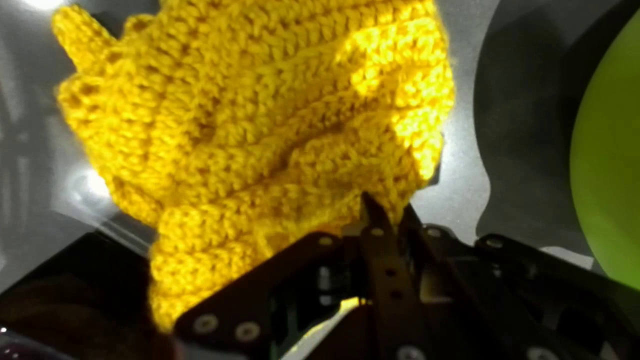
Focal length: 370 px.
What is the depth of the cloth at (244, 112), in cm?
16.1
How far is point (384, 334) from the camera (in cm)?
7.3
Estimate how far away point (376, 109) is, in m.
0.15
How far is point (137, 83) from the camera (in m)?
0.15
